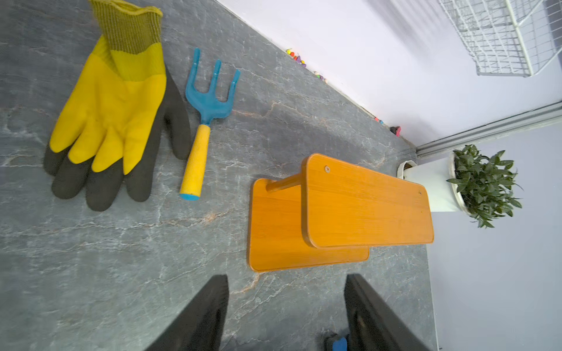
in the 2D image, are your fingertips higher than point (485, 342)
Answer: Yes.
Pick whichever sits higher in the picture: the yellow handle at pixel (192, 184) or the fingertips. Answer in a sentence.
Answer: In the picture, the yellow handle at pixel (192, 184) appears higher than the fingertips.
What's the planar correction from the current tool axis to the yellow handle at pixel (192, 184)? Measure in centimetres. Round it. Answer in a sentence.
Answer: The gripper should go 12 cm to the left and 4 cm down.
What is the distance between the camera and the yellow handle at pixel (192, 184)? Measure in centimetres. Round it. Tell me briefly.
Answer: The yellow handle at pixel (192, 184) sits about 25 cm away.
